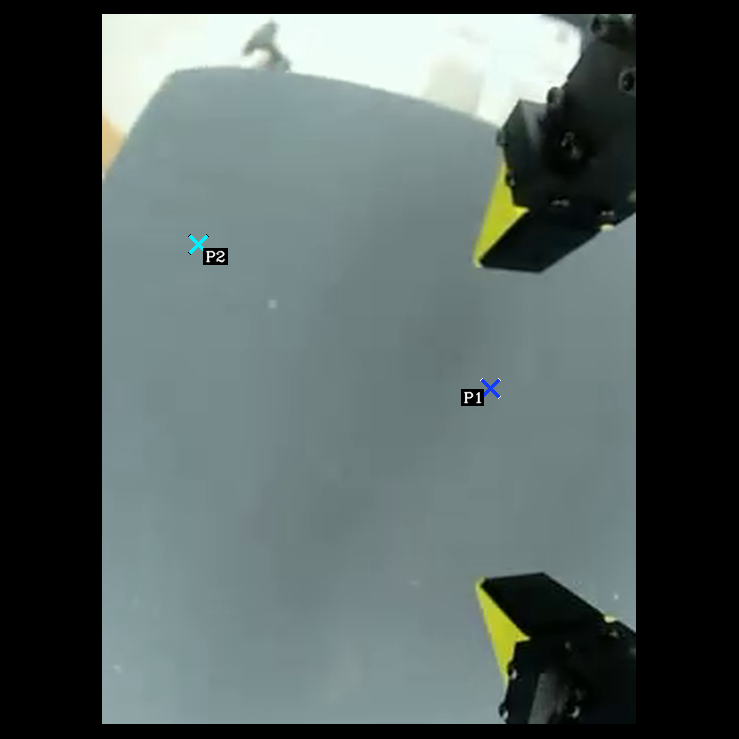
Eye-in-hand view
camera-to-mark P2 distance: 34 centimeters.
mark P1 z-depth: 32 centimeters.
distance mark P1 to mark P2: 27 centimeters.
